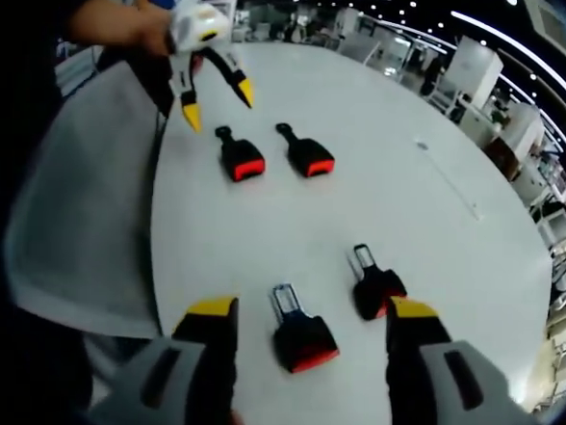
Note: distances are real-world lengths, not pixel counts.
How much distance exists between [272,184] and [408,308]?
0.771ft

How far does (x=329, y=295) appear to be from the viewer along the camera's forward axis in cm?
20.0

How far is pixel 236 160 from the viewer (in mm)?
258

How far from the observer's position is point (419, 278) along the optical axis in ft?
0.708

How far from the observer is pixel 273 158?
0.318 meters

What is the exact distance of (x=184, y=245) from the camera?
0.216m

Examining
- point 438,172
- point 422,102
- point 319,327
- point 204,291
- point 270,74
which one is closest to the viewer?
point 319,327

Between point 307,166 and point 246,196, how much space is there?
3.66 inches

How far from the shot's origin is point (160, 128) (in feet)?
1.166

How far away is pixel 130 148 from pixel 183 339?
31.4 centimetres

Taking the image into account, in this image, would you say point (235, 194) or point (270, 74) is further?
point (270, 74)

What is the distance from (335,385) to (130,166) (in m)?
0.385

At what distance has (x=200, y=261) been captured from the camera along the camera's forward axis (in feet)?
0.682

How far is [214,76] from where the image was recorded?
568mm

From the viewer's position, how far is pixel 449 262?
233mm

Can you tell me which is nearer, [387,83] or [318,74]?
[318,74]

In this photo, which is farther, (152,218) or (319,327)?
(152,218)

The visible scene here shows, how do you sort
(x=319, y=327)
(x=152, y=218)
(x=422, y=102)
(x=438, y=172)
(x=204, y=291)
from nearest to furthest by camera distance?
(x=319, y=327), (x=204, y=291), (x=152, y=218), (x=438, y=172), (x=422, y=102)

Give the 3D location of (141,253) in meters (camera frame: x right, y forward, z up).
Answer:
(-0.183, 0.211, -0.052)

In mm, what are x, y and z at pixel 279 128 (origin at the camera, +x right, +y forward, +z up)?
(-8, 365, 159)

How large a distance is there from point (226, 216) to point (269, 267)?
0.083m

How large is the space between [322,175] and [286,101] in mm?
278

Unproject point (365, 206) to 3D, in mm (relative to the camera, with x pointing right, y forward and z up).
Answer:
(119, 279, 9)
